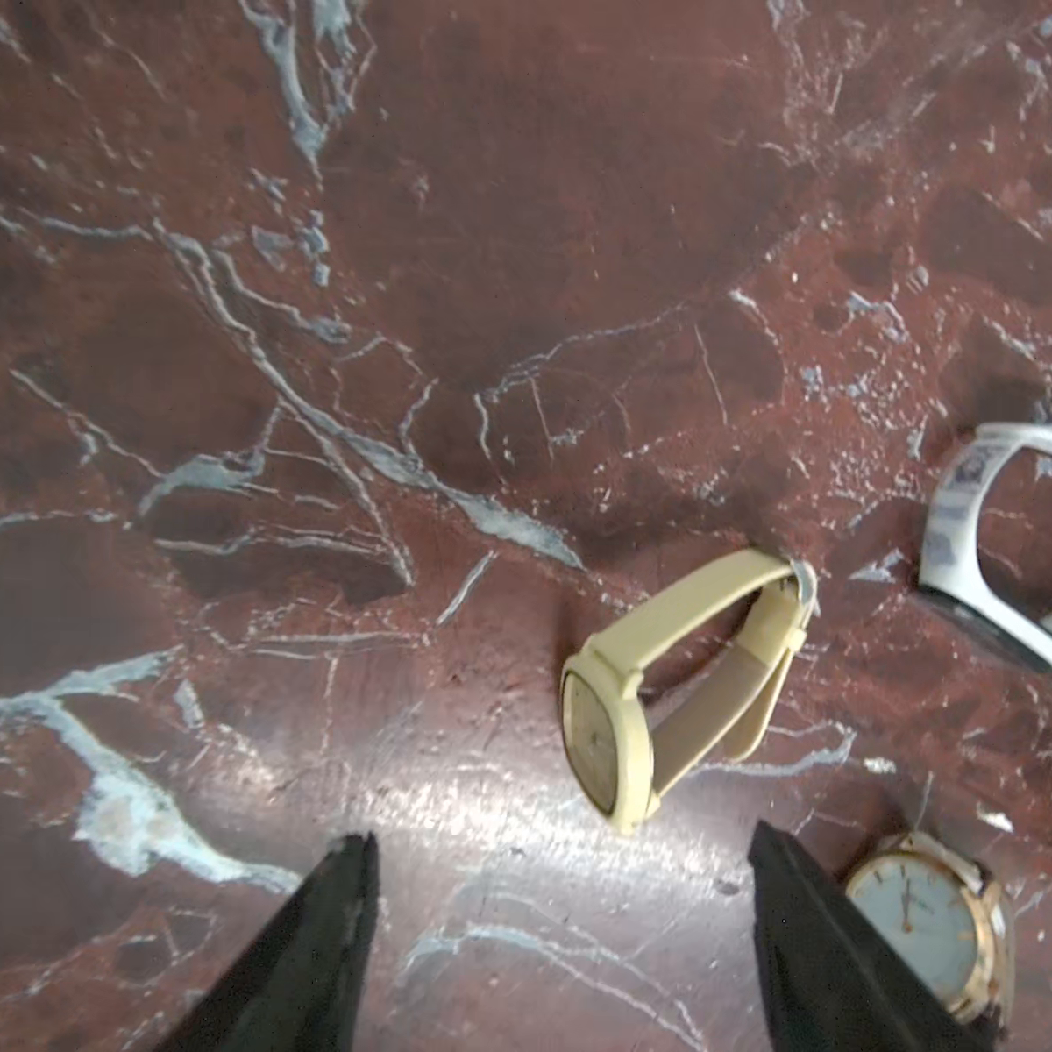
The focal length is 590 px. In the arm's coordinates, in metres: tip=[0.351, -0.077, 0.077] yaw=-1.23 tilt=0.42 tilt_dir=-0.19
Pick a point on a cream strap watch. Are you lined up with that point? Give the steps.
Cream strap watch: pixel (593, 737)
Going straight down, the gripper lands at: (511, 702)
Error right in the image ≈ 0.017 m
Error up in the image ≈ -0.002 m
Image right, in the arm's axes = (cos(yaw), sin(yaw)) = (cos(-1.23), sin(-1.23)) = (0.334, -0.942)
Image up, in the arm's axes = (-sin(yaw), cos(yaw)) = (0.942, 0.334)
Move = error right · image right + error up · image up = 0.017 · (0.334, -0.942) + (-0.002) · (0.942, 0.334) = (0.004, -0.017) m
Goal = tip + move = (0.351, -0.077) + (0.004, -0.017) = (0.355, -0.094) m
Distance to move = √(0.004² + (-0.017)²) = 0.017 m
Lined up (within 0.02 m)? 0.017 < 0.02, so yes
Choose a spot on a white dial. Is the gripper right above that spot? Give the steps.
White dial: pixel (916, 930)
Going straight down, the gripper lands at: (511, 702)
Error right in the image ≈ 0.107 m
Error up in the image ≈ -0.060 m
Image right, in the arm's axes = (cos(yaw), sin(yaw)) = (cos(-1.23), sin(-1.23)) = (0.334, -0.942)
Image up, in the arm's axes = (-sin(yaw), cos(yaw)) = (0.942, 0.334)
Move = error right · image right + error up · image up = 0.107 · (0.334, -0.942) + (-0.060) · (0.942, 0.334) = (-0.021, -0.121) m
Goal = tip + move = (0.351, -0.077) + (-0.021, -0.121) = (0.330, -0.198) m
Distance to move = √((-0.021)² + (-0.121)²) = 0.123 m
Lined up (within 0.02 m)? 0.123 ≥ 0.02, so no
